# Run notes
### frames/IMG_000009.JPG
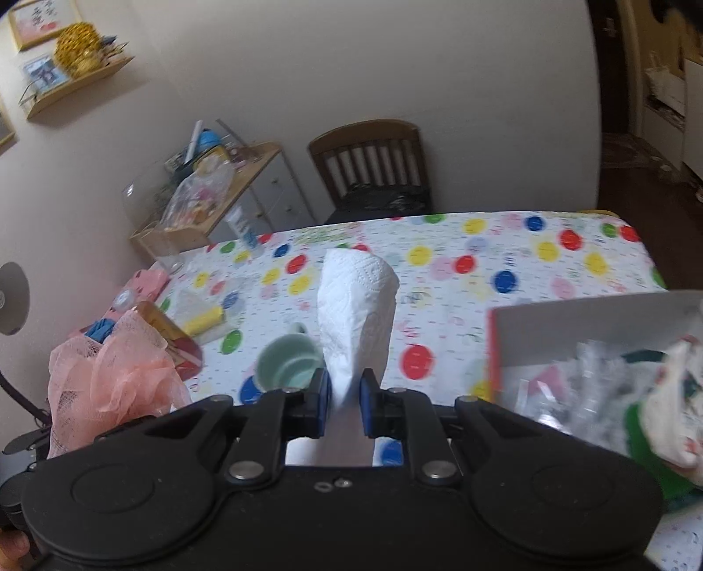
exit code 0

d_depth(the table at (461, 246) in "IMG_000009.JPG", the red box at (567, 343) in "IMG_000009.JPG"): 21.9 cm
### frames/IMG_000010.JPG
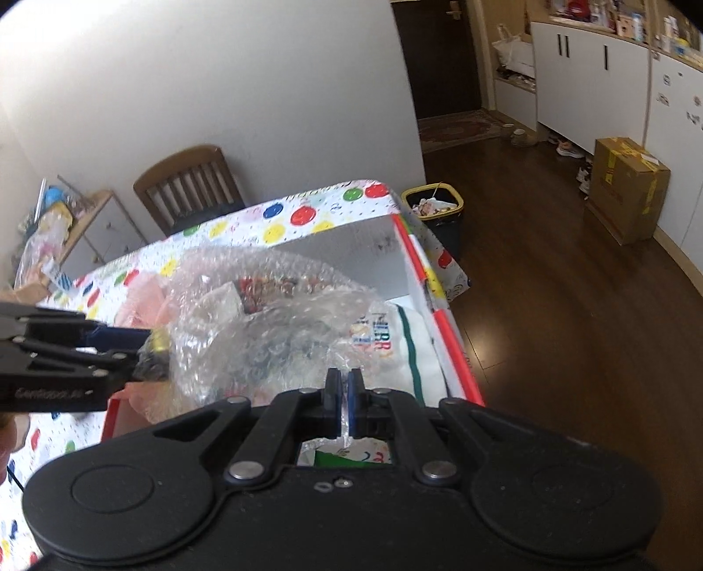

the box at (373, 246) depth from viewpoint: 30.0 cm
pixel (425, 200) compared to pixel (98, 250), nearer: Pixel (98, 250)
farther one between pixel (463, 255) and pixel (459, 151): Pixel (459, 151)
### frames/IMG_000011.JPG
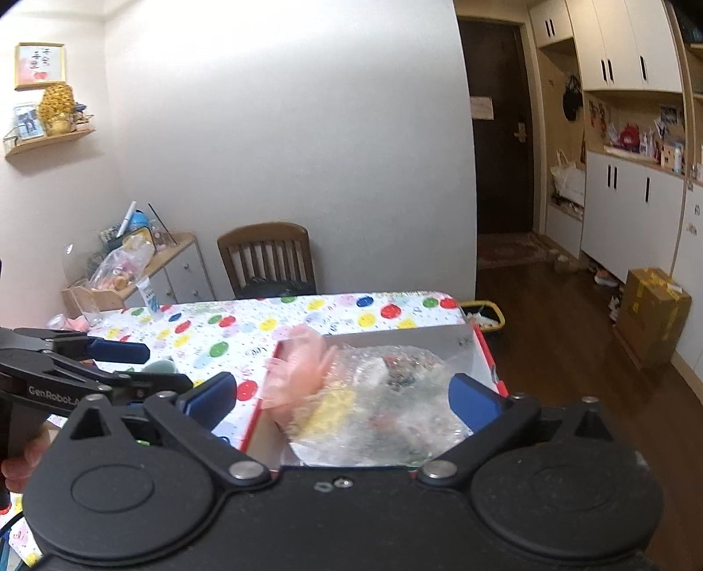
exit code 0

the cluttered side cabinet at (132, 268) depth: 102.6 cm
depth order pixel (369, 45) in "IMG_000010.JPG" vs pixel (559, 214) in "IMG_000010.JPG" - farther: Pixel (559, 214) in "IMG_000010.JPG"
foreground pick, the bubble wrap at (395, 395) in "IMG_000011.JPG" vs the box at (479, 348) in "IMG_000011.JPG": The bubble wrap
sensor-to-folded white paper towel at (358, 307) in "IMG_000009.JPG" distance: 13.9 cm
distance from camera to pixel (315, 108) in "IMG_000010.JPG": 104.5 cm
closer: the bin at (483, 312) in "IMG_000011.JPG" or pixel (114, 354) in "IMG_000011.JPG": Pixel (114, 354) in "IMG_000011.JPG"
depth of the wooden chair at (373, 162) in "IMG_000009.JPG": 119.1 cm
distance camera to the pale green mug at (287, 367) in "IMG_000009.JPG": 41.5 cm
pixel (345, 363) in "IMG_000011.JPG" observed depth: 37.1 cm
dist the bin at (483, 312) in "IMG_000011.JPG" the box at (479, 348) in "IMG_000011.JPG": 118.8 cm
